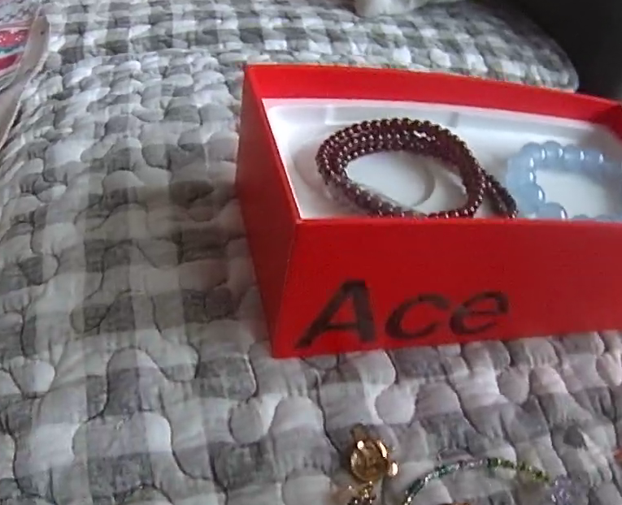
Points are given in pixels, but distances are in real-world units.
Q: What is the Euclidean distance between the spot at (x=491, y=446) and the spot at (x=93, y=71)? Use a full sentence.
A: The vector from the spot at (x=491, y=446) to the spot at (x=93, y=71) has a length of 0.298 m.
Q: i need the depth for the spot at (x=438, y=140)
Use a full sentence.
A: From the viewpoint of this photo, the spot at (x=438, y=140) is 0.228 m away.
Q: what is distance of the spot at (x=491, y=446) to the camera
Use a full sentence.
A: Judging by eye, the spot at (x=491, y=446) is 0.181 m from the camera.
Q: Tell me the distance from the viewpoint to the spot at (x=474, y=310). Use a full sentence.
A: The spot at (x=474, y=310) has a depth from the camera of 0.199 m.
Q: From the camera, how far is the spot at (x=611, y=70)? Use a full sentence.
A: The range from the camera to the spot at (x=611, y=70) is 0.455 m.
